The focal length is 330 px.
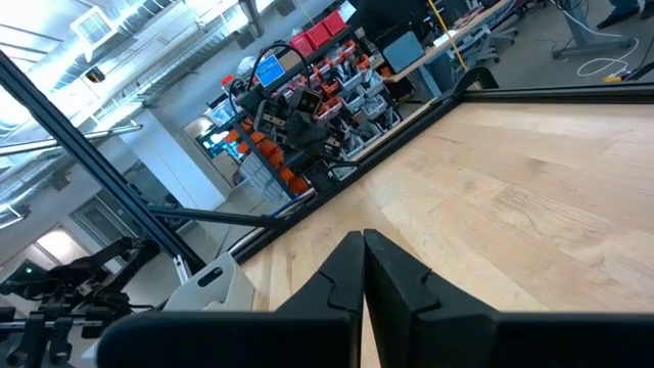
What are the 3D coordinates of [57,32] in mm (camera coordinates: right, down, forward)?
(-2878, -1639, 3470)

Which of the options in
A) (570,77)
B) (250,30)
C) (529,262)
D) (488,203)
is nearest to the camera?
(529,262)

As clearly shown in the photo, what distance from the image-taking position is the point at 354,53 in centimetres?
280.2

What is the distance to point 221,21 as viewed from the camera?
14.268 feet

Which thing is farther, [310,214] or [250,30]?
[250,30]

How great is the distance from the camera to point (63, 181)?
4.31 metres

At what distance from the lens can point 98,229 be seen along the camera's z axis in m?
4.48

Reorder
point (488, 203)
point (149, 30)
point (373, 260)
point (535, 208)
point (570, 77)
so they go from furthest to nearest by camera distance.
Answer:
point (149, 30) > point (570, 77) > point (488, 203) > point (535, 208) > point (373, 260)

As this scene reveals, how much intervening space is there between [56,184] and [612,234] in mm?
5552

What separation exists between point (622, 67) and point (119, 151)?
218.69 inches

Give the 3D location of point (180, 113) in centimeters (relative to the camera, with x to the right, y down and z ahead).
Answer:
(-213.0, -104.2, 472.7)

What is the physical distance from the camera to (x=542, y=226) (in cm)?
30.0

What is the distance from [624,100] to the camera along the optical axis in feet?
1.22

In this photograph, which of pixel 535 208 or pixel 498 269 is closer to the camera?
pixel 498 269

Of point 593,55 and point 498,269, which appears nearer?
point 498,269

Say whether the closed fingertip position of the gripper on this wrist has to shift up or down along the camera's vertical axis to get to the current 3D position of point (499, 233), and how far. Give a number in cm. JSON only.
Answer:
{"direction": "down", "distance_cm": 2.8}

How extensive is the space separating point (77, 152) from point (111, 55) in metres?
4.19

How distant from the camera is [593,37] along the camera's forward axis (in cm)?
238.7

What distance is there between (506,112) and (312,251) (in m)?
0.40

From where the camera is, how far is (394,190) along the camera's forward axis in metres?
0.56

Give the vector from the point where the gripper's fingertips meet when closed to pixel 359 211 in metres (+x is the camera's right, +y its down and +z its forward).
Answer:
(0.044, 0.025, 0.473)

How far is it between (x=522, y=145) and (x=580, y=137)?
0.07 metres

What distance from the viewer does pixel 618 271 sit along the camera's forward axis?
0.23 m

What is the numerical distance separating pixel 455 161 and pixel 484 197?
13.6 cm

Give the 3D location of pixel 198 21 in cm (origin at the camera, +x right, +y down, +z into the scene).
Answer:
(-162.3, -206.0, 410.1)

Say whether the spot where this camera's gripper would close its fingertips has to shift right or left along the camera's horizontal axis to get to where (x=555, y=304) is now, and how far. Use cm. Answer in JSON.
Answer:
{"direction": "right", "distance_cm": 15.4}

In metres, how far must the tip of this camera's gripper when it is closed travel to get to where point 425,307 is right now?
0.05
